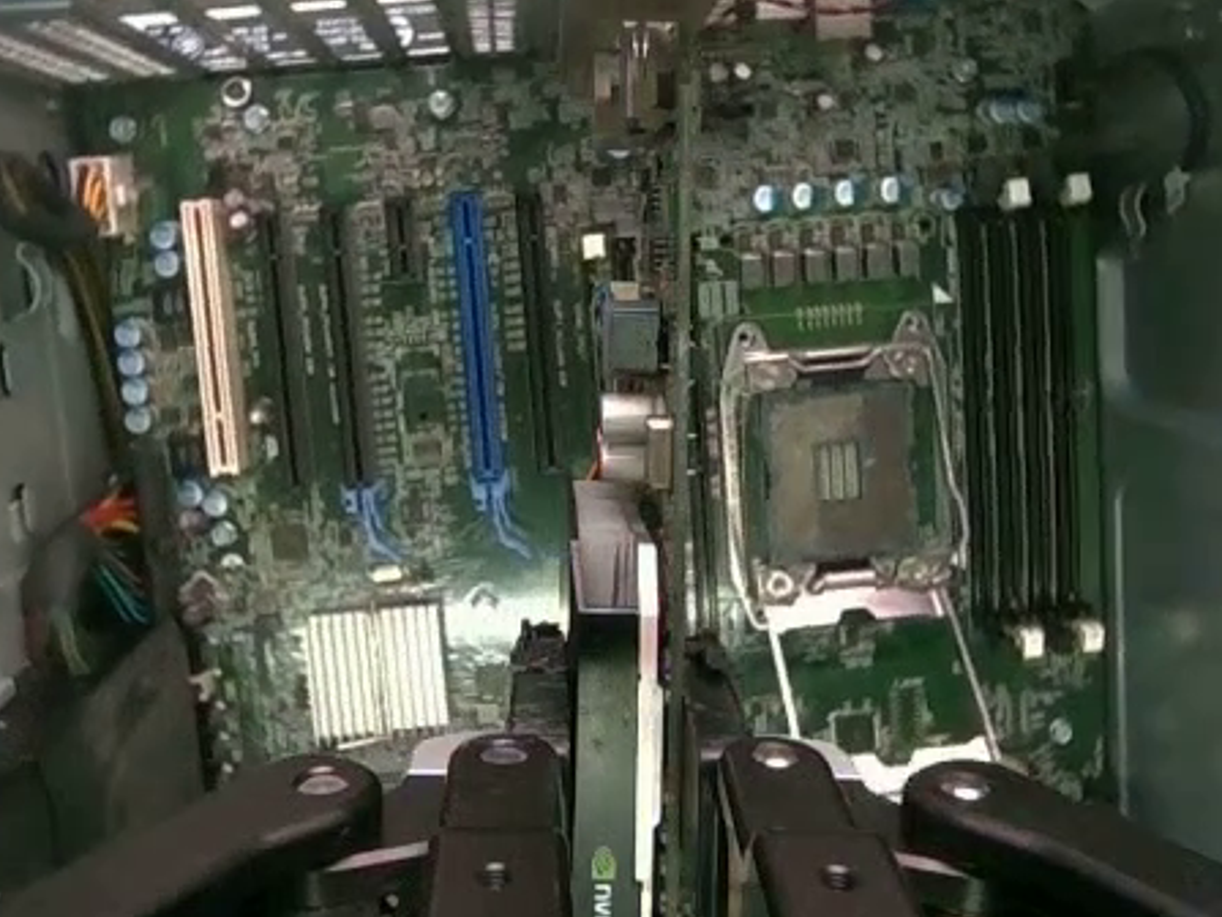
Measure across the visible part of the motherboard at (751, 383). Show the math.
Real size ≈ 32.0 cm
Edge pixels: (121, 414), (1094, 367)
Size in pixels = √((1094 - 121)² + (414 - 367)²) = 974 px
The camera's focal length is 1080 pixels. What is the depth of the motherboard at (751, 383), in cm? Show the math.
Depth = focal length × real size / size in pixels = 1080 × 32.0 / 974 = 35.5 cm
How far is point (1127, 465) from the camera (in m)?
0.351
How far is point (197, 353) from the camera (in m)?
0.333
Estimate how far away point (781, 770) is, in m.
0.104
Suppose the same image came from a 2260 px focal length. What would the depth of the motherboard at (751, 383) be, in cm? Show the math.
Depth = focal length × real size / size in pixels = 2260 × 32.0 / 974 = 74.3 cm
